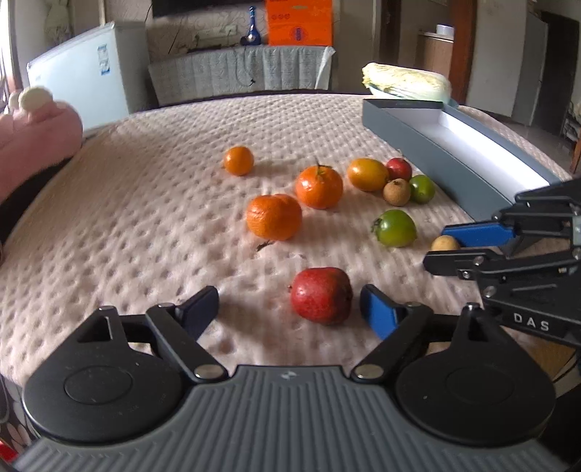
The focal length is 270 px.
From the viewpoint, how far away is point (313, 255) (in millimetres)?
192

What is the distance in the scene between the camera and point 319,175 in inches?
8.52

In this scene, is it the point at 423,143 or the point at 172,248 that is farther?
the point at 423,143

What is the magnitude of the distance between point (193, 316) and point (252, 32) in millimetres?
2067

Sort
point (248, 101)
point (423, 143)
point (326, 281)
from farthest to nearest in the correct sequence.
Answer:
1. point (248, 101)
2. point (423, 143)
3. point (326, 281)

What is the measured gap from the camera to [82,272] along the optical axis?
174 millimetres

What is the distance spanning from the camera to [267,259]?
190 millimetres

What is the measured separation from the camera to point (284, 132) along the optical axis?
370 millimetres

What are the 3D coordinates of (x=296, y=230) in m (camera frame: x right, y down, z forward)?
(0.005, 0.002, 0.203)

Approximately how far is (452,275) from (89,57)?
1978 millimetres

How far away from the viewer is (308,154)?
0.31 meters

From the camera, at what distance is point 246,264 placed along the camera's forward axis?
7.34 inches

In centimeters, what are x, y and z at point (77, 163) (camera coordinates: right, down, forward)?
(-35.2, -10.7, 33.8)

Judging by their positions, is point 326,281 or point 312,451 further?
point 326,281

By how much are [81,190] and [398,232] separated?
362 mm

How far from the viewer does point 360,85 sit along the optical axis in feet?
6.62

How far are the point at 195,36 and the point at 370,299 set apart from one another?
2.30 meters
